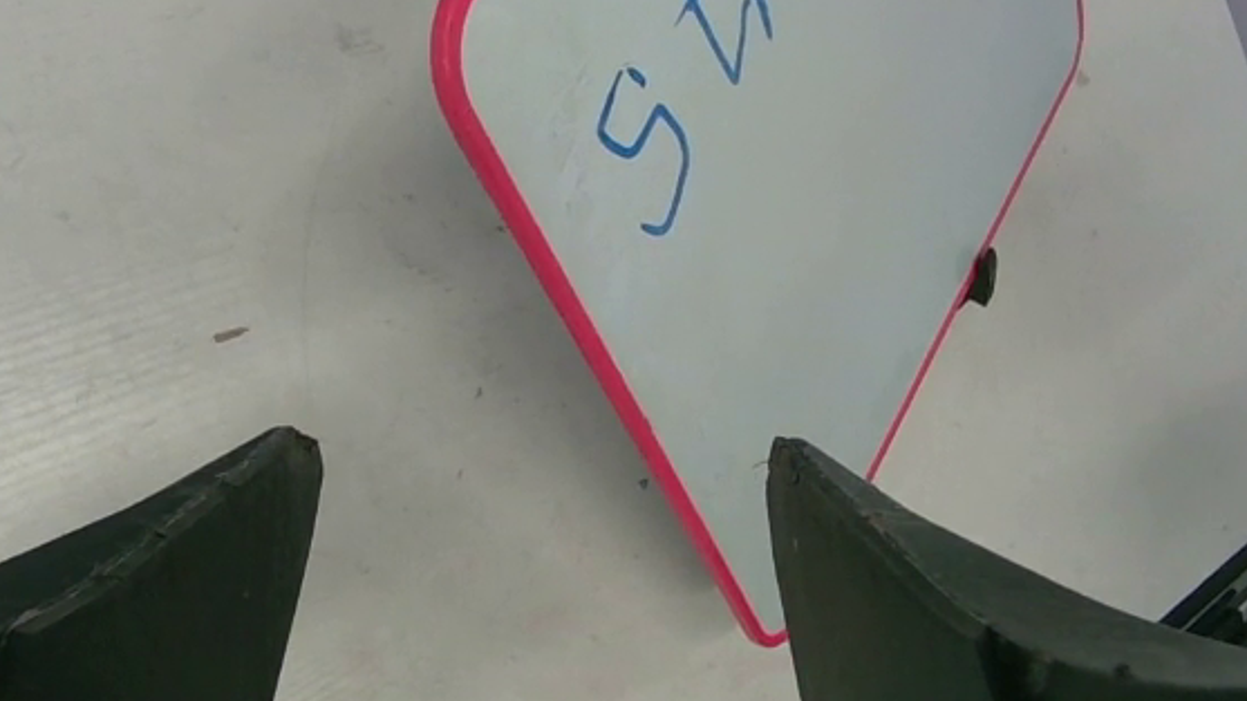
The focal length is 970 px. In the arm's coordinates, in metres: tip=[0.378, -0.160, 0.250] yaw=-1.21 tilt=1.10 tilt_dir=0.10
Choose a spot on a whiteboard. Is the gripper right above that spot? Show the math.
Whiteboard: pixel (755, 36)
Where the gripper would land: (270, 475)
Gap right in the picture ≈ 0.117 m
Gap up in the picture ≈ 0.137 m
Picture right, in the arm's axes = (cos(yaw), sin(yaw)) = (cos(-1.21), sin(-1.21)) = (0.353, -0.936)
Picture up, in the arm's axes = (-sin(yaw), cos(yaw)) = (0.936, 0.353)
Move = gap right × picture right + gap up × picture up = 0.117 × (0.353, -0.936) + 0.137 × (0.936, 0.353) = (0.170, -0.061) m
New position = tip + move = (0.378, -0.160) + (0.170, -0.061) = (0.548, -0.221) m
Distance to move = √(0.170² + (-0.061)²) = 0.181 m
Lined up (within 0.02 m)? 0.181 ≥ 0.02, so no
